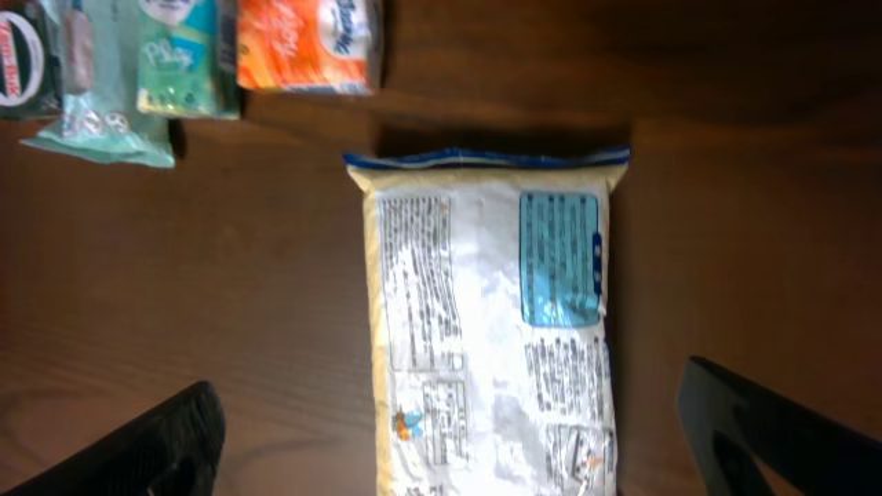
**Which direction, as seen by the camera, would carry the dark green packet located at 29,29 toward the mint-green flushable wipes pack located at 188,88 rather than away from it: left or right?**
Right.

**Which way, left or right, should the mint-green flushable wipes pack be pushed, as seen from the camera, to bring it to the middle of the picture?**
Right.

